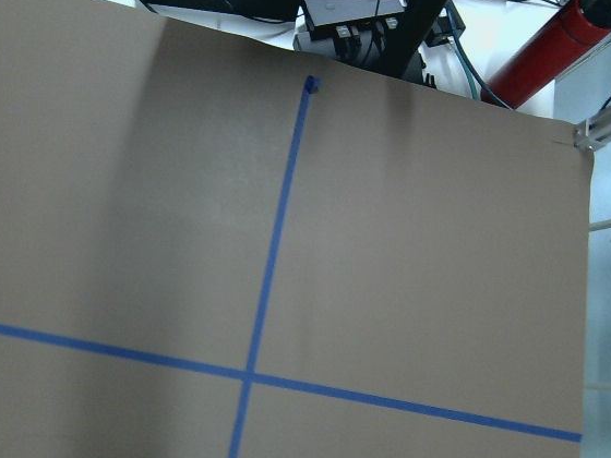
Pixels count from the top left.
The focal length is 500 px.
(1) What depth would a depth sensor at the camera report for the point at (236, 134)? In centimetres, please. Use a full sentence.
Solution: Judging by eye, the point at (236, 134) is 60.4 cm from the camera.
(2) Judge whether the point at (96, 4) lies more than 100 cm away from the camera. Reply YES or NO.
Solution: NO
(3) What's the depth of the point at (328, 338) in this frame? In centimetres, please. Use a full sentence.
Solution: The picture puts the point at (328, 338) at a depth of 56.4 cm.
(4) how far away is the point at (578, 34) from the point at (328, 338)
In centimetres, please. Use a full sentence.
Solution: The real-world distance between the point at (328, 338) and the point at (578, 34) is approximately 46.7 cm.
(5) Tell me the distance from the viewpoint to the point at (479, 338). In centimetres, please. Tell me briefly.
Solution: The depth of the point at (479, 338) is 59.5 cm.
